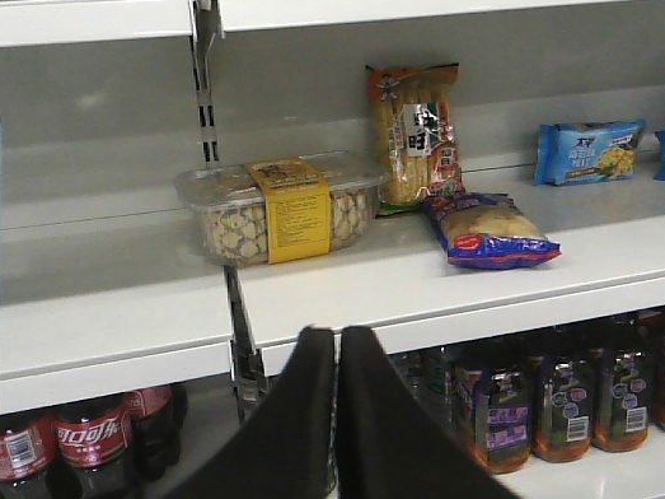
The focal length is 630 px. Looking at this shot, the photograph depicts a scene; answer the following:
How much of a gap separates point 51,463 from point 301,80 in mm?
567

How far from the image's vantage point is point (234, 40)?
82.7cm

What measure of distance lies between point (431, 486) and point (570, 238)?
0.736 metres

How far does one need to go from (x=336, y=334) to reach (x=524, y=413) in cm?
37.0

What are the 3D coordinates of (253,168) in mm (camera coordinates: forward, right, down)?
(772, -97, -100)

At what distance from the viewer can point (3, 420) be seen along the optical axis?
69.4 centimetres

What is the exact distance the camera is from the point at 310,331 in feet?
0.373

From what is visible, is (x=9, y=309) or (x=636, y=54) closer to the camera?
(x=9, y=309)

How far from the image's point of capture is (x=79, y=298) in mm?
686

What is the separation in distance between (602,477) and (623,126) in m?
0.480

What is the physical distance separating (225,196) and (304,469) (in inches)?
25.11

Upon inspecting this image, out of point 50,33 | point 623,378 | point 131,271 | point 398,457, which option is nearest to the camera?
point 398,457

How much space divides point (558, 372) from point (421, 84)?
41.7 centimetres

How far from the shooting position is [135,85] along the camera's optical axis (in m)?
0.824

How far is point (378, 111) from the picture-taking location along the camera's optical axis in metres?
0.863

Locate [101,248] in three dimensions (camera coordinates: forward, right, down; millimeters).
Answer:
(807, -294, -1)

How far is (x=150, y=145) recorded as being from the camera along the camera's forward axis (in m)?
0.861

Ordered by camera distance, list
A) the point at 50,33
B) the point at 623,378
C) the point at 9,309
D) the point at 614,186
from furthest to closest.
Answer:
1. the point at 614,186
2. the point at 623,378
3. the point at 9,309
4. the point at 50,33

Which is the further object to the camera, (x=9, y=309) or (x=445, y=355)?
(x=445, y=355)

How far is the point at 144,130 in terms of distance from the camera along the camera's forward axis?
33.46 inches

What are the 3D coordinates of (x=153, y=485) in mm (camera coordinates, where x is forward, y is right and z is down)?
(824, -227, 298)

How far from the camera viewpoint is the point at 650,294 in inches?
25.63
